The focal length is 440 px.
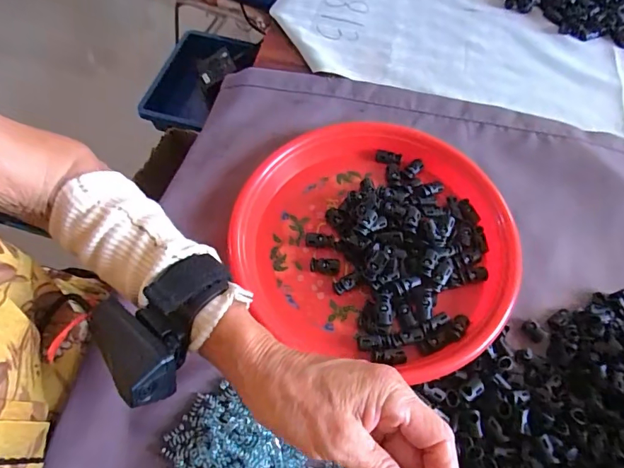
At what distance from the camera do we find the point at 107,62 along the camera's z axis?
1883 mm

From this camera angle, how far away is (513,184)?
455 millimetres

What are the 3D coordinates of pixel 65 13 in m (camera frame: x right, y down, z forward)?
(-0.973, -0.873, 1.736)

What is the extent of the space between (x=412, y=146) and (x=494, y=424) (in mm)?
267

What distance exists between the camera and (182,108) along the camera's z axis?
2.973 feet

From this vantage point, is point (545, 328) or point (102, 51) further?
point (102, 51)

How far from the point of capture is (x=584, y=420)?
32.9 centimetres

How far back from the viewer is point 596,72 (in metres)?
0.534

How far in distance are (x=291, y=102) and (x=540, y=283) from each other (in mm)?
325

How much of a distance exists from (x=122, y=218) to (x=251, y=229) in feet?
0.475

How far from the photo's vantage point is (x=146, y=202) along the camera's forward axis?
1.018 feet

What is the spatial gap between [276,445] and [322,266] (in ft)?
0.500

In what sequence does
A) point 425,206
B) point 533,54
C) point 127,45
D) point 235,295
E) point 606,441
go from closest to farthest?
1. point 235,295
2. point 606,441
3. point 425,206
4. point 533,54
5. point 127,45

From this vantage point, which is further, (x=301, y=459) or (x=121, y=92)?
(x=121, y=92)

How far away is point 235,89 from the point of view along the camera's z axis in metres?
0.518

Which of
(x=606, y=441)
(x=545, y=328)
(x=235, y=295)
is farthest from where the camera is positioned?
(x=545, y=328)

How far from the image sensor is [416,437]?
0.751 ft

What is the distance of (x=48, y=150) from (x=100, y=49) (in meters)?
1.850

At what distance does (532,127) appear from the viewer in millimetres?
481

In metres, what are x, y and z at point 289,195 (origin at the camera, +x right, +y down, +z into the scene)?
(-0.023, -0.039, 0.444)

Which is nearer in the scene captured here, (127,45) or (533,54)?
(533,54)

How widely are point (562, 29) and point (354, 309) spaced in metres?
0.466

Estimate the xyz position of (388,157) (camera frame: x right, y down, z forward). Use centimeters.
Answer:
(8.0, -8.1, 46.4)
